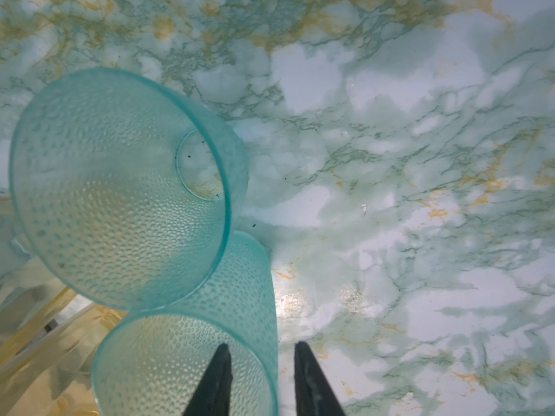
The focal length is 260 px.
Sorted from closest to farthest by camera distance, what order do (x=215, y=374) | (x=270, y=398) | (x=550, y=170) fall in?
(x=215, y=374) → (x=270, y=398) → (x=550, y=170)

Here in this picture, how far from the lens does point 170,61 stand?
0.587ft

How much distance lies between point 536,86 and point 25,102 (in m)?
0.357

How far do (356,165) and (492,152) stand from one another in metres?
0.089

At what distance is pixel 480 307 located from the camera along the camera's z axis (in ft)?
0.713

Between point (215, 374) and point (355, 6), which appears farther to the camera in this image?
point (355, 6)

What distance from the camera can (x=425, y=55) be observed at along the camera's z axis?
6.88 inches

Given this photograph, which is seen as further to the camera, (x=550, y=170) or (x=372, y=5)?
(x=550, y=170)

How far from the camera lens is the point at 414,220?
20.2 cm

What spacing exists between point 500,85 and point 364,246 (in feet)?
0.428

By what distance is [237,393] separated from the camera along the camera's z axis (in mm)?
110

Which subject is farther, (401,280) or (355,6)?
(401,280)

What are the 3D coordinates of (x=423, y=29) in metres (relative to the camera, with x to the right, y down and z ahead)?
(0.091, -0.105, 0.171)

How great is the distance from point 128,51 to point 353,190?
185 millimetres

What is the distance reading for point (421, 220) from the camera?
20.1 centimetres

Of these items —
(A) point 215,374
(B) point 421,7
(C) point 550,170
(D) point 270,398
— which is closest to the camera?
(A) point 215,374

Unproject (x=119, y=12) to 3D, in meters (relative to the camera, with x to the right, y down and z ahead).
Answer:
(-0.108, -0.125, 0.172)

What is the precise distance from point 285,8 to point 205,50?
5.8 cm

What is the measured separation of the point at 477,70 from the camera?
0.176 metres

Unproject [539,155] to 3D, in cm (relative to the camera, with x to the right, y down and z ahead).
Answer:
(17.5, -3.3, 18.8)

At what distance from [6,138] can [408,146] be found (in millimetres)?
307

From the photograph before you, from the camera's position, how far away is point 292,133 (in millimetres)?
189

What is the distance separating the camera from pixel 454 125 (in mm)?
185
